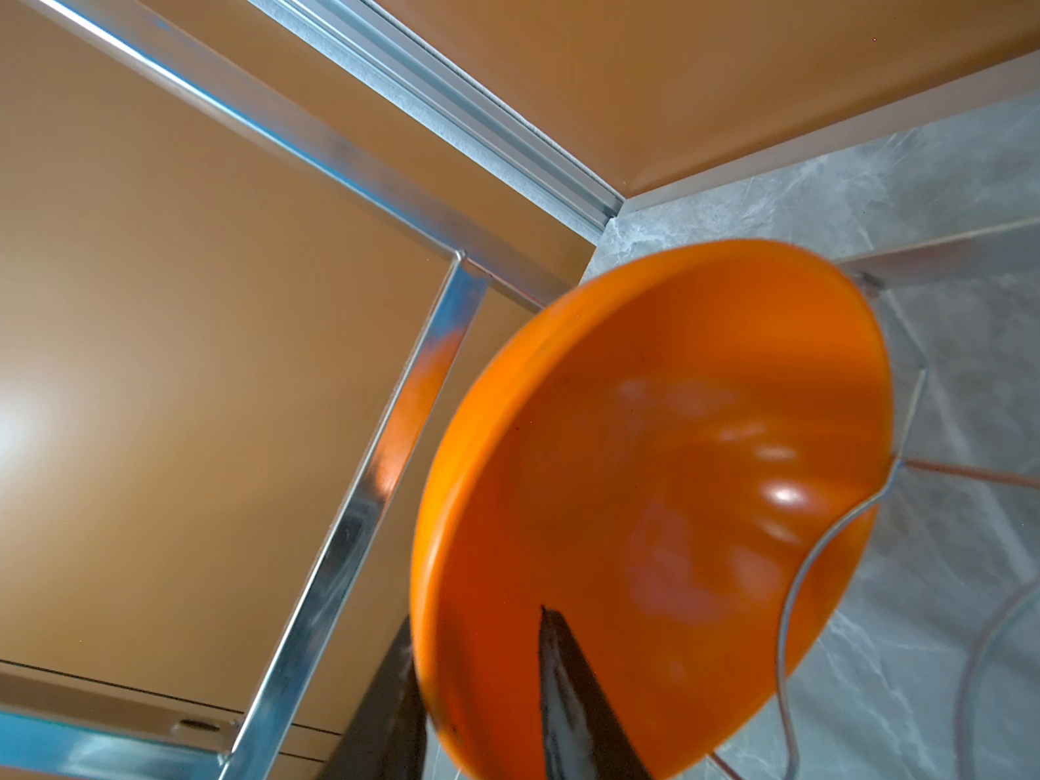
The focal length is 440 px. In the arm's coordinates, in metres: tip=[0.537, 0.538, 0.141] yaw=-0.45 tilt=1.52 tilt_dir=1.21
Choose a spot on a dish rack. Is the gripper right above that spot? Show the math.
Dish rack: pixel (59, 750)
Going straight down, the gripper lands at: (645, 695)
Error right in the picture ≈ -0.086 m
Error up in the picture ≈ -0.007 m
Picture right, in the arm's axes = (cos(yaw), sin(yaw)) = (cos(-0.45), sin(-0.45)) = (0.900, -0.435)
Picture up, in the arm's axes = (-sin(yaw), cos(yaw)) = (0.435, 0.900)
Move = error right × picture right + error up × picture up = -0.086 × (0.900, -0.435) + (-0.007) × (0.435, 0.900) = (-0.080, 0.031) m
Target = tip + move = (0.537, 0.538) + (-0.080, 0.031) = (0.457, 0.569) m
Length of the move = √((-0.080)² + 0.031²) = 0.086 m
Lined up (within 0.02 m)? 0.086 ≥ 0.02, so no
